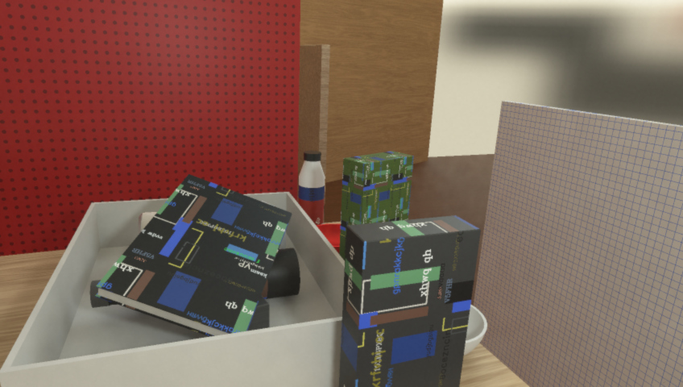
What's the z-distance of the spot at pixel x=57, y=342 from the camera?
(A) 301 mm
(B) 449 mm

B

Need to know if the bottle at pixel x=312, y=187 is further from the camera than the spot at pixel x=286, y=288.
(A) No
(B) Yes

B

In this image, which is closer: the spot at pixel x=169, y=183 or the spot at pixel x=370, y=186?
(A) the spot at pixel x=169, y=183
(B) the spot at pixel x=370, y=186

B

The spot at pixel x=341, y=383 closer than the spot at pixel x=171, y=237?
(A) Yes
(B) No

A

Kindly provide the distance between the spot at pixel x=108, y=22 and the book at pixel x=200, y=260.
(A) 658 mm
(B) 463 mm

A

